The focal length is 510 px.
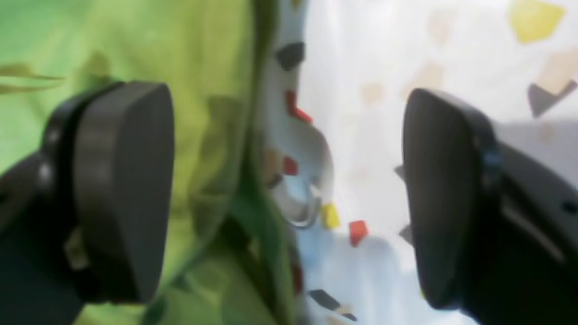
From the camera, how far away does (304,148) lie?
15.0 cm

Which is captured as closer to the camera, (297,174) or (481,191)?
(481,191)

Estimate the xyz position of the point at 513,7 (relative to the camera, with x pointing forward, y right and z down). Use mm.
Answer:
(121, 53, -37)

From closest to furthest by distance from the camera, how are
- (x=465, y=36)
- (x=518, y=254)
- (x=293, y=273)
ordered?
(x=518, y=254), (x=465, y=36), (x=293, y=273)

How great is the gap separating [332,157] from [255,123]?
2.6 cm

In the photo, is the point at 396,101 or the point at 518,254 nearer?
the point at 518,254

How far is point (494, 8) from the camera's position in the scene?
12.3 cm

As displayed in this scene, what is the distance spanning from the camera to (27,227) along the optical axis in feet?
0.247

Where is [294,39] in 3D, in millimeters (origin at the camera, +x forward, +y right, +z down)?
(144, 1, -35)

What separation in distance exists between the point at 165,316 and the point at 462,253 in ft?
0.403

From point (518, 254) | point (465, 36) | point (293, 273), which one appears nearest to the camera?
point (518, 254)

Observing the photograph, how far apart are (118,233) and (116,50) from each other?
0.076 metres

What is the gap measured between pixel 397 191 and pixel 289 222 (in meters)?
0.036

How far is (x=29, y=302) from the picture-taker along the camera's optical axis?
2.99 inches

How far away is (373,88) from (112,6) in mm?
75

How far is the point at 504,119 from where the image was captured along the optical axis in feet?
0.419

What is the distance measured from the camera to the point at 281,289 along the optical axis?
0.162 meters

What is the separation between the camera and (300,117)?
0.488ft

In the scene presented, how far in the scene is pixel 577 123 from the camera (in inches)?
4.79

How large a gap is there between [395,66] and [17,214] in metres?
0.098

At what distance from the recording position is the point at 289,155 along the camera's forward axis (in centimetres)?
15.3

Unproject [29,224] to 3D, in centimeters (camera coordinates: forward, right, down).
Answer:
(7.5, -3.9, 0.9)

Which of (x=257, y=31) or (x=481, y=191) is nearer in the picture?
(x=481, y=191)
